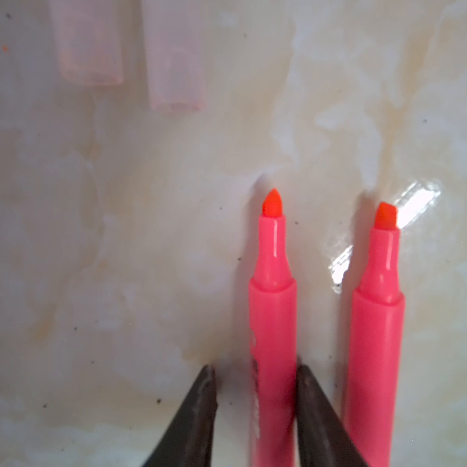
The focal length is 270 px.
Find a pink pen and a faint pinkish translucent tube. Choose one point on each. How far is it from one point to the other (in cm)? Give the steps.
Pink pen: pixel (272, 283), depth ~ 8.0 cm
Faint pinkish translucent tube: pixel (169, 9), depth ~ 7.4 cm
Gap across the image ~ 7.8 cm
Depth gap = 8.0 - 7.4 = 0.6 cm
Total distance = sqrt(gap across the image**2 + depth gap**2) = sqrt(7.8**2 + 0.6**2) = 7.8 cm
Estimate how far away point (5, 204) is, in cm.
8.7
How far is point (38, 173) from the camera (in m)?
0.085
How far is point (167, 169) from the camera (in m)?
0.083
